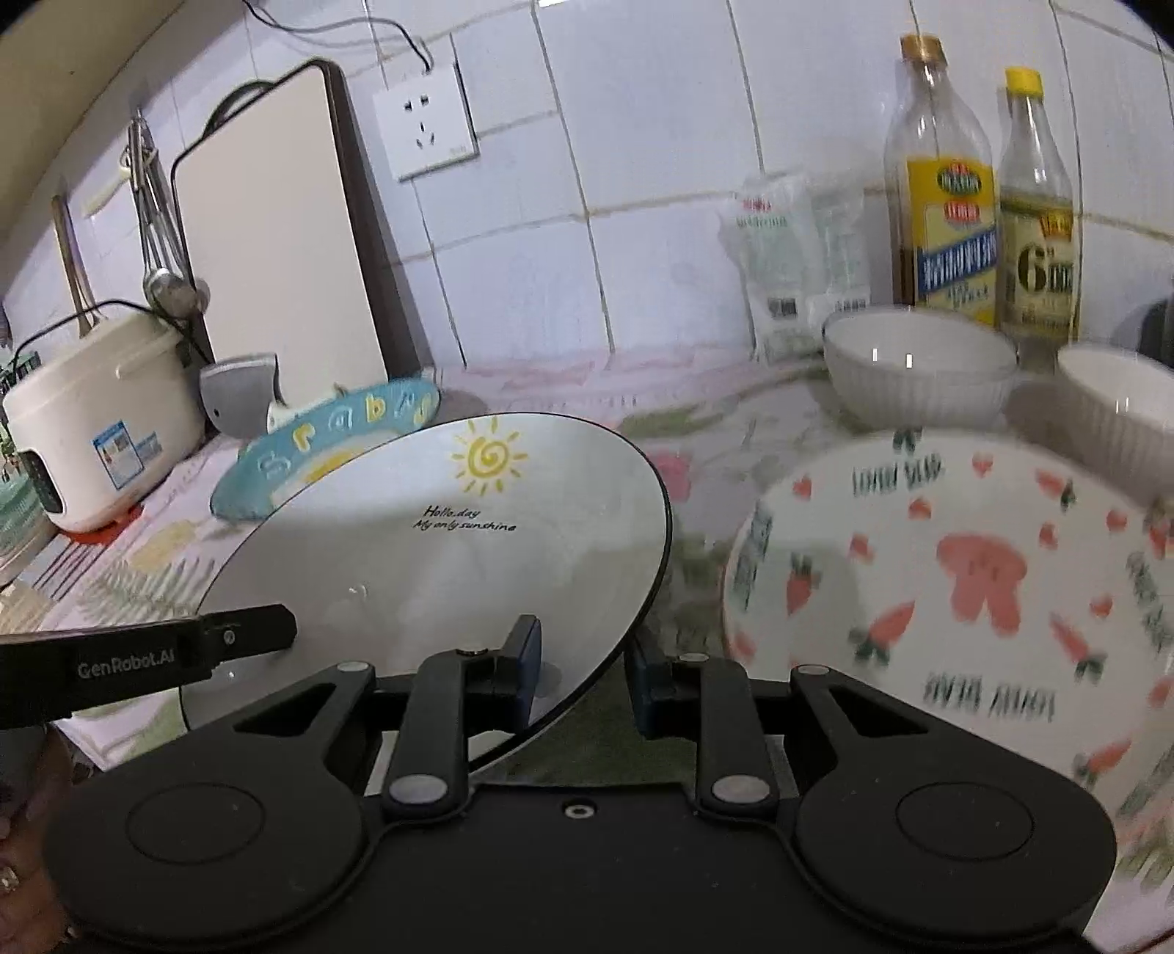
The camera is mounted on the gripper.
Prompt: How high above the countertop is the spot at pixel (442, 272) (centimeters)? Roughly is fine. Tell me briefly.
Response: It's 10cm up.

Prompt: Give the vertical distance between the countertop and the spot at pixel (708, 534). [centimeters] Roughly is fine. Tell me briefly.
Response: It's 0cm up.

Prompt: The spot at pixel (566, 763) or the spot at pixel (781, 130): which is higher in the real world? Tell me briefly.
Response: The spot at pixel (781, 130) is higher.

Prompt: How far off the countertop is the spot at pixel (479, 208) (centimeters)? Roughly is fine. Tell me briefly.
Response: Its height is 15cm.

